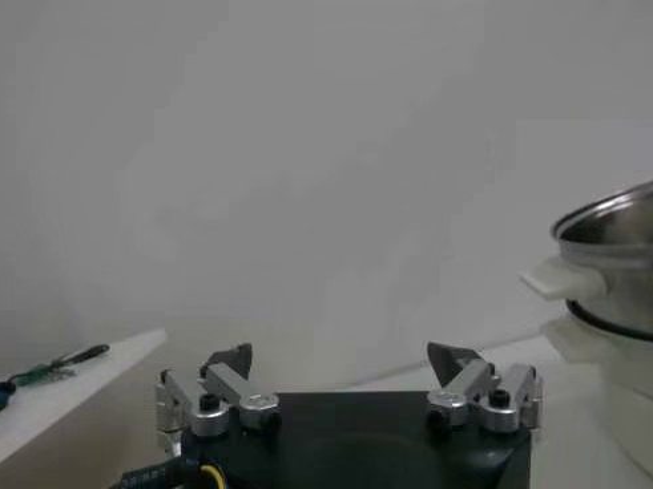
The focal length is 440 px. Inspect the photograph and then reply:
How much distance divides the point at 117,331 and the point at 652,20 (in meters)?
1.019

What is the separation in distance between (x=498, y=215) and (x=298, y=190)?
33.2cm

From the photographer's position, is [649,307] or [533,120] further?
[533,120]

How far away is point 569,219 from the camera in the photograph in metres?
0.478

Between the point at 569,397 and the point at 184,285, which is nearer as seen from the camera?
the point at 569,397

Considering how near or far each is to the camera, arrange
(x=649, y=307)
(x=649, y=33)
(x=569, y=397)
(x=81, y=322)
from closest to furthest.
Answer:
(x=649, y=307), (x=569, y=397), (x=649, y=33), (x=81, y=322)

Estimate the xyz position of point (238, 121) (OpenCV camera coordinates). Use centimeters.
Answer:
(-14.9, -20.8, 73.7)

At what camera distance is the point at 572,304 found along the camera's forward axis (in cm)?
43.0

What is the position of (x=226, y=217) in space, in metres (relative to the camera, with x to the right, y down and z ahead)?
(-0.176, -0.048, 0.766)

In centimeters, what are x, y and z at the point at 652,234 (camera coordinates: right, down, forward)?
(34.5, -1.1, 46.8)

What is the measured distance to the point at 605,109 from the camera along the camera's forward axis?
0.677 meters

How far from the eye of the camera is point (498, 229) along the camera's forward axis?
2.380ft

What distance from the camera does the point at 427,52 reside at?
691 mm

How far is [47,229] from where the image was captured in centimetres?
80.0

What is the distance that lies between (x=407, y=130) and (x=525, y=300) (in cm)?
34.7

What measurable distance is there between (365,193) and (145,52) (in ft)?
1.454

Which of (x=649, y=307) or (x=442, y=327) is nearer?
(x=649, y=307)

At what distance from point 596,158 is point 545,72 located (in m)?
0.156

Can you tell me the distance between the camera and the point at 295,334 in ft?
2.591

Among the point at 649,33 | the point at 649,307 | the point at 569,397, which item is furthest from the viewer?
the point at 649,33

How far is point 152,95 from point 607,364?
74.7 cm

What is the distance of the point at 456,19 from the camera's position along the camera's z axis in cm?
67.8

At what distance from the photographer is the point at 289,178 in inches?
29.33
